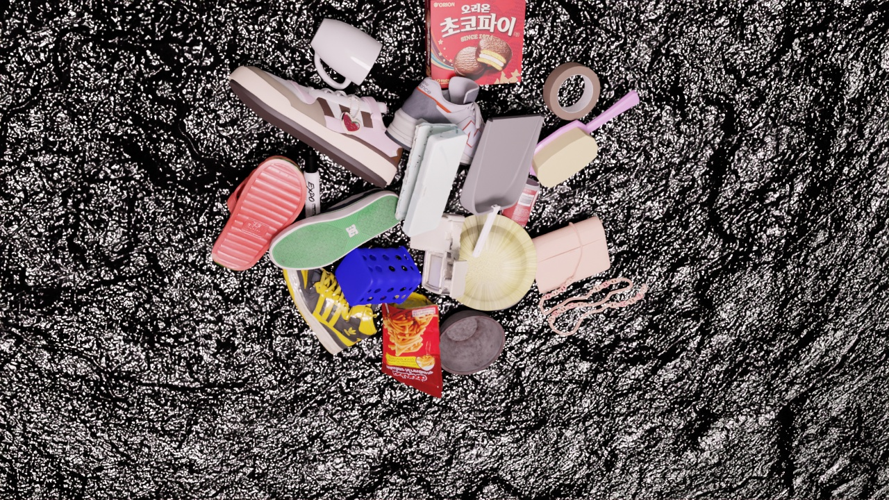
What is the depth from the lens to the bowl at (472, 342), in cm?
129.1
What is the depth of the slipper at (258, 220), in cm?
104.9
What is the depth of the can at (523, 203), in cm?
117.7
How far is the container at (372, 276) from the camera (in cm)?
112.3
